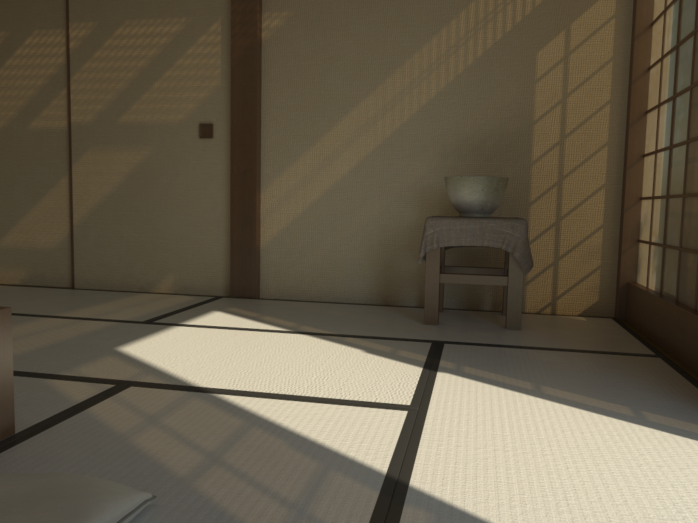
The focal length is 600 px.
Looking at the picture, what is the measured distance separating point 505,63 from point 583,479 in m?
2.92

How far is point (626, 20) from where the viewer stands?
141 inches

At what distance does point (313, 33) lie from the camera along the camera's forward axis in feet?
13.0

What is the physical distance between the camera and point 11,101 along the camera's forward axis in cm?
452

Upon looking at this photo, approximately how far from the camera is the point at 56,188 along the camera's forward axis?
14.8ft

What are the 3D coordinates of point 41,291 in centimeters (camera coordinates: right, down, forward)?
(-217, 21, 427)

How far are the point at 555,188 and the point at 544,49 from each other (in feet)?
2.80

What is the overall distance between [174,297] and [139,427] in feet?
8.04

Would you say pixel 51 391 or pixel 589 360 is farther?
pixel 589 360

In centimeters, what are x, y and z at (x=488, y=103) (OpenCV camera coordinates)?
(87, -99, 378)

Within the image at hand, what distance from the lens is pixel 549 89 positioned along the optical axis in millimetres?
3702

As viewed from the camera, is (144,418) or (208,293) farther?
(208,293)

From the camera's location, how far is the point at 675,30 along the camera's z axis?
3054 millimetres

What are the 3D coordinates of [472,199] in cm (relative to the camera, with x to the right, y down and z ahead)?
(68, -34, 331)

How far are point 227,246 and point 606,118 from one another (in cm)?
259

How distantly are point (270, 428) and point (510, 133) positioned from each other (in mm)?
2706

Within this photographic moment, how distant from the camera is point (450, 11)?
378cm

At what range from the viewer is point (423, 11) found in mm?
3816

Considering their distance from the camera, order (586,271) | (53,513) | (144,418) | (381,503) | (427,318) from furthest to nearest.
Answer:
(586,271), (427,318), (144,418), (381,503), (53,513)

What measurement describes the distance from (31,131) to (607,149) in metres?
4.03

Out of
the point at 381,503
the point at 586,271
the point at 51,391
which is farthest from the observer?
the point at 586,271

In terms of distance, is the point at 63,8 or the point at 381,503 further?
the point at 63,8

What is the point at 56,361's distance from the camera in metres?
2.41
